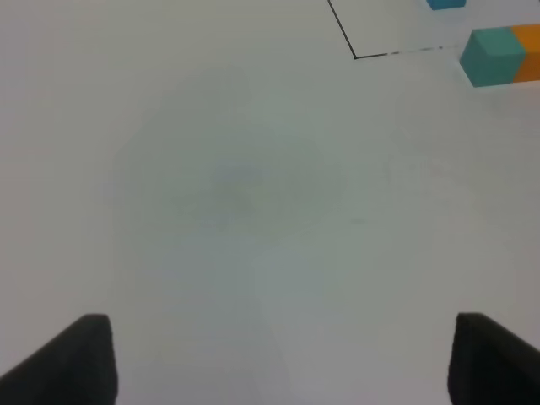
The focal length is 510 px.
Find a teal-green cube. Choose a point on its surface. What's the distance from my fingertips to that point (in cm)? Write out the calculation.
Where the fingertips would meet: at (288, 330), depth ≈ 12.4 cm
Teal-green cube: at (494, 55), depth ≈ 50.4 cm
Forward = object depth - fingertip depth = 50.4 - 12.4 = 38.0 cm
Right of the fingertips ≈ 21.0 cm
Down from the fingertips ≈ -17.7 cm
Distance = √(forward² + right² + down²) = √(38.0² + 21.0² + (-17.7)²) = 46.9 cm
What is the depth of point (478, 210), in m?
0.437
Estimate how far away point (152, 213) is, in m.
0.412
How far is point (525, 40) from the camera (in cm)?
51.3
